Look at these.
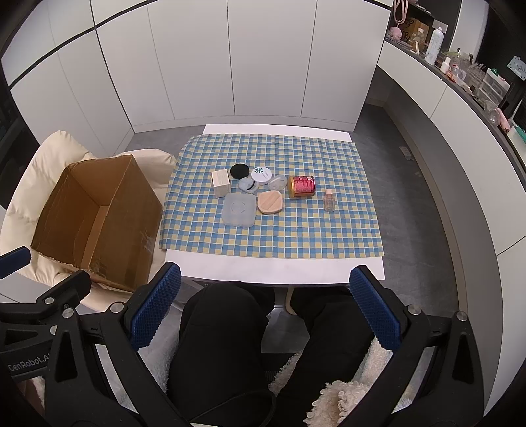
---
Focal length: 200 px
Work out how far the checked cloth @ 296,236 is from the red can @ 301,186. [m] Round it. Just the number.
0.13
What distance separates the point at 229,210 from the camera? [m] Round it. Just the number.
0.51
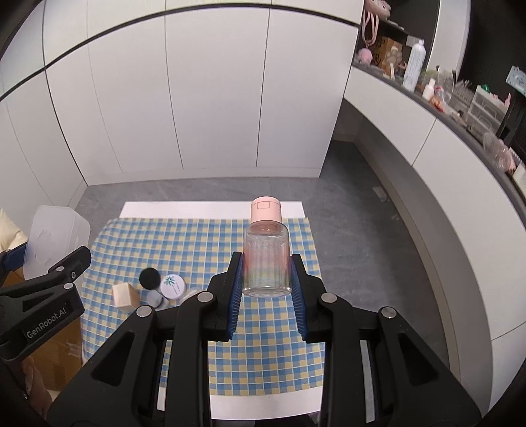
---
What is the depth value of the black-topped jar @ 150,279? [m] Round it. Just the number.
0.39
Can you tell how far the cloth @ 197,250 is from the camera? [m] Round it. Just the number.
0.47
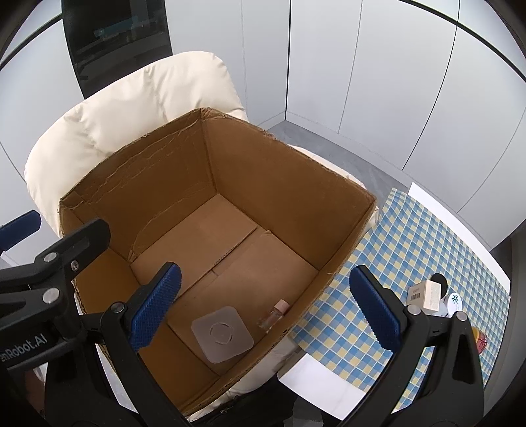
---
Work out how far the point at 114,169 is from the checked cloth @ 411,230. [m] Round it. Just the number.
0.57
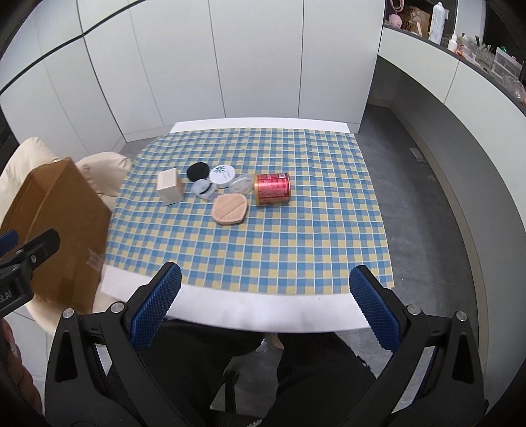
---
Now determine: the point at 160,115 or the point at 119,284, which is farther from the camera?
point at 160,115
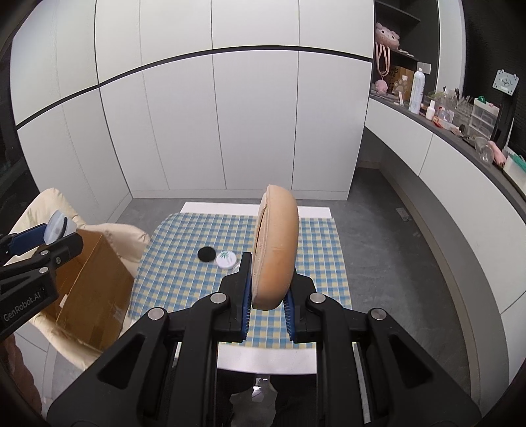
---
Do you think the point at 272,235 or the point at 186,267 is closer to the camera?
point at 272,235
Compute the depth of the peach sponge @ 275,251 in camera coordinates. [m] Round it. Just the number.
0.08
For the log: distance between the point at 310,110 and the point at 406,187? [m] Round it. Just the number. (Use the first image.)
0.87
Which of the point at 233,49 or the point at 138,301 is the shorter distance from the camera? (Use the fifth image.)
point at 138,301
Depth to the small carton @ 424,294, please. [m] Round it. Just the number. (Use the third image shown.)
0.23
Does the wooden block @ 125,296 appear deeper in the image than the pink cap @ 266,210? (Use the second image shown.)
yes
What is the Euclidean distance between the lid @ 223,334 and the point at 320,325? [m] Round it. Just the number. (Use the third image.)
0.15
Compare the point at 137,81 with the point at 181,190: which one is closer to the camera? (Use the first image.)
point at 181,190
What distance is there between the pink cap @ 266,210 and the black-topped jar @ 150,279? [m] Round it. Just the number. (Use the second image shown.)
0.40
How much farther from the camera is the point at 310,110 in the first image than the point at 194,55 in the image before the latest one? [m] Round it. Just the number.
0.44
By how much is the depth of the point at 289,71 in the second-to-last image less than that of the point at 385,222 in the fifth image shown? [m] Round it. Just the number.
0.34
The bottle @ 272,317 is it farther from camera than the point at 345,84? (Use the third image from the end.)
no
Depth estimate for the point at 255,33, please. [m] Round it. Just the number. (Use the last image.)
0.79
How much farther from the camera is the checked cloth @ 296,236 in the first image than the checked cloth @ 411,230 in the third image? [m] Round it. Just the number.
0.13
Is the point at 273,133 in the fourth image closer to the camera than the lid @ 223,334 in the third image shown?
no
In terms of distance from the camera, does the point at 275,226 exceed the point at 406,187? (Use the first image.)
no
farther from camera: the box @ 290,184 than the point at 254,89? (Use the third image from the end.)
no
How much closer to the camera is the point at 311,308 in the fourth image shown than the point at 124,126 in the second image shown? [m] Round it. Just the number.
0.63
